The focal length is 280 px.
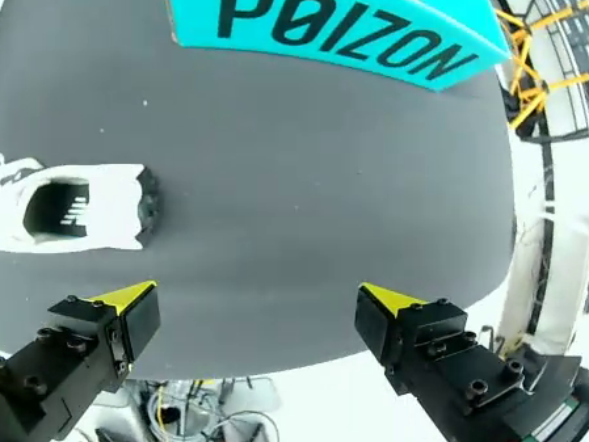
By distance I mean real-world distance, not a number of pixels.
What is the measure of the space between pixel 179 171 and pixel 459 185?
428mm

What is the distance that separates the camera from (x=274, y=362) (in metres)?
0.339

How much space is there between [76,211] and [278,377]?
47.36 inches

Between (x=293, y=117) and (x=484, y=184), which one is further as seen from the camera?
(x=484, y=184)

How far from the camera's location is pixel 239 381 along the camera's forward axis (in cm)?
97.5

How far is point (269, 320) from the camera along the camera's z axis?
1.080 ft

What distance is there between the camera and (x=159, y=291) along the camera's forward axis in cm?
28.6

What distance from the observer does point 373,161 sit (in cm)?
35.1

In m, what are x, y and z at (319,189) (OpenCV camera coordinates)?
(0.030, -0.037, 0.330)

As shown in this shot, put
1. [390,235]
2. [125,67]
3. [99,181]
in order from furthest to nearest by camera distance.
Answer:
1. [390,235]
2. [125,67]
3. [99,181]

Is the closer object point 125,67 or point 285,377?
point 125,67

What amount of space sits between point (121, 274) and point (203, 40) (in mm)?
288

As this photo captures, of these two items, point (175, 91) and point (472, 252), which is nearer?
point (175, 91)

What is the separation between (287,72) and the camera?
1.001 feet

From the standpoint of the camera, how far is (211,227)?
0.973 ft

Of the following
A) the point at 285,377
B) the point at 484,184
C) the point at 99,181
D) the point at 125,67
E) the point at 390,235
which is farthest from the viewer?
the point at 285,377

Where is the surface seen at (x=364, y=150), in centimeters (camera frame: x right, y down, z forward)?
(9.2, -8.9, 34.5)

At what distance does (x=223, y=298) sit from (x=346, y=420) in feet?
5.143

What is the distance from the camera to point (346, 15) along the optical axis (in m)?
0.212

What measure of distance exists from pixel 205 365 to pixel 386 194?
12.81 inches

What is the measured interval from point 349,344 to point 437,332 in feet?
1.088

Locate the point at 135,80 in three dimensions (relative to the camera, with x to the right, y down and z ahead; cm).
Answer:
(-18.0, -15.9, 25.1)

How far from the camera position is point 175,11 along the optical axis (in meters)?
0.192
